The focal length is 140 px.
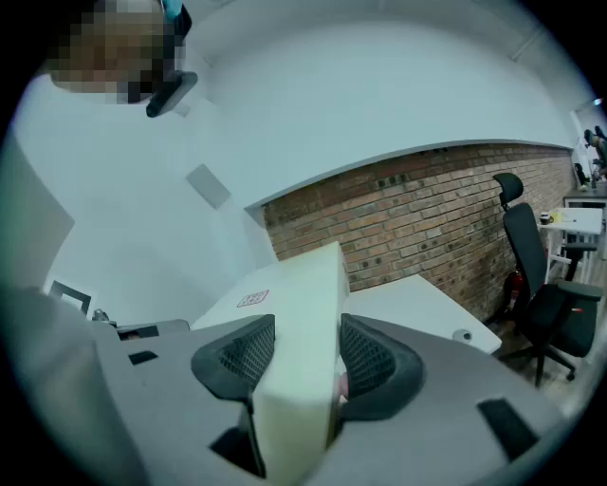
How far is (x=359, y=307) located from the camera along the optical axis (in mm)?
708

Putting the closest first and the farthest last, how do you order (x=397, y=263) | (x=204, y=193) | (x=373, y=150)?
(x=373, y=150)
(x=204, y=193)
(x=397, y=263)

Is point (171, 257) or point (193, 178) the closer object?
point (171, 257)

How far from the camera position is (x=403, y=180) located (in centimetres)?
73.8

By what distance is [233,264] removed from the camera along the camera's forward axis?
0.759 metres

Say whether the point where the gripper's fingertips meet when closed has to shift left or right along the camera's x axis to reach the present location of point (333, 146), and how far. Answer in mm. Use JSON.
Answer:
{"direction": "right", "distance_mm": 158}

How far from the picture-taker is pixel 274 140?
72.2 cm

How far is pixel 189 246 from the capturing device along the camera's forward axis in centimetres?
57.3

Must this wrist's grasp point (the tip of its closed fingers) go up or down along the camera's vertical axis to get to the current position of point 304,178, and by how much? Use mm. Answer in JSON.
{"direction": "up", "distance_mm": 390}

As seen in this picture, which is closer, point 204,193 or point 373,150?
point 373,150

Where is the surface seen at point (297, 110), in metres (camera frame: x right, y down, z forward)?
(-0.043, -0.776, 0.666)

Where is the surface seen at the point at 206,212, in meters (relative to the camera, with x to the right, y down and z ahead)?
(-0.546, -0.168, 0.696)

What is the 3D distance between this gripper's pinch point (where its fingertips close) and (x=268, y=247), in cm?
87.5

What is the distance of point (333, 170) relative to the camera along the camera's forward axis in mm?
692

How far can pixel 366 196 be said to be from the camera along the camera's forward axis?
80.4cm

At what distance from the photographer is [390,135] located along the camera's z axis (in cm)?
58.6

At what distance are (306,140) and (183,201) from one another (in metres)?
0.730

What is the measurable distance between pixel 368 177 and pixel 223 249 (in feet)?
3.114

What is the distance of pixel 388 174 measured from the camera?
29.75 inches

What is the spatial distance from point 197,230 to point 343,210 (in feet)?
2.709

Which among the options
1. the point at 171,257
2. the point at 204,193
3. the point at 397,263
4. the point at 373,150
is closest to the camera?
the point at 171,257

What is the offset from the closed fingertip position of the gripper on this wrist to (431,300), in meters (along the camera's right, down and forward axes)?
(0.596, 0.217, 0.405)

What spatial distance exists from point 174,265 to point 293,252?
0.674m

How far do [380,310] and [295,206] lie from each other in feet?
2.546

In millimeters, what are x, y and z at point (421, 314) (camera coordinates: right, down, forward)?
(493, 305, 466)

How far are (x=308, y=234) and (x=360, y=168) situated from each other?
0.532 metres

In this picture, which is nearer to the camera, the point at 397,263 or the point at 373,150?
the point at 373,150
